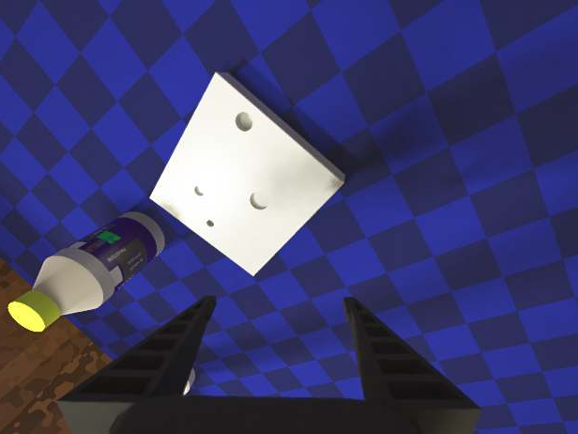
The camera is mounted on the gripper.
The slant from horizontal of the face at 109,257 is 90°.
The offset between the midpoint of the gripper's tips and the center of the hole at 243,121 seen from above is 10.2 cm.
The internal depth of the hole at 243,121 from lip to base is 1.2 cm.
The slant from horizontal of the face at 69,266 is 57°.
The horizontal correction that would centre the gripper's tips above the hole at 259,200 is 4.7 cm.
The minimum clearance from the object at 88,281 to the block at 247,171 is 4.3 cm.
